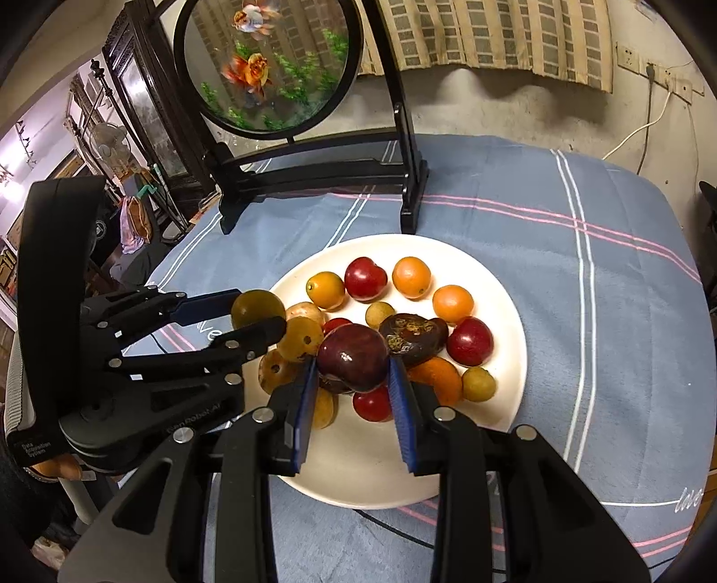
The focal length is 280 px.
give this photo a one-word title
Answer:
fruit
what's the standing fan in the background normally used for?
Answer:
it's used to blow air around and keep people cool.
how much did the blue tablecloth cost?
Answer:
can't tell from the photo
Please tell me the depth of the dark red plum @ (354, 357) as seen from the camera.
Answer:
~4.3 in.
